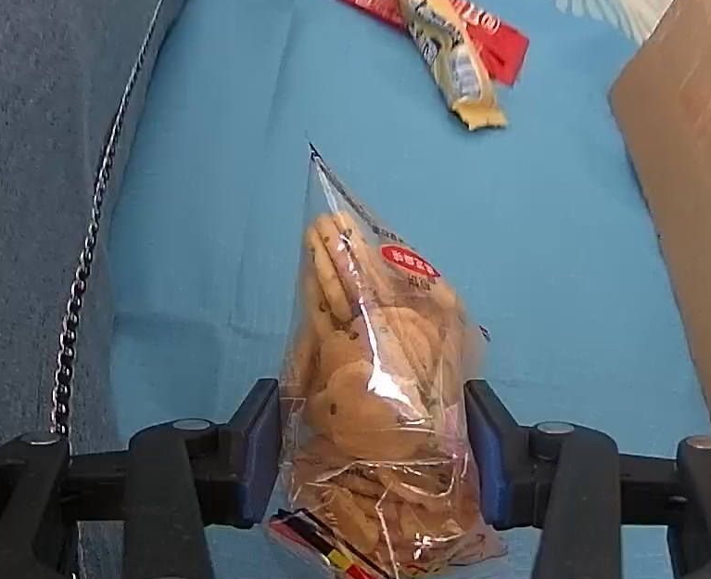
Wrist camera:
The direct distance between the surface at (670, 235) and the surface at (118, 132) works out to 28.4 cm.
The depth gap between the surface at (118, 132) and the farther surface at (321, 28) is 13.1 cm.
The distance between the lens and the surface at (321, 497) is 13.9 cm.
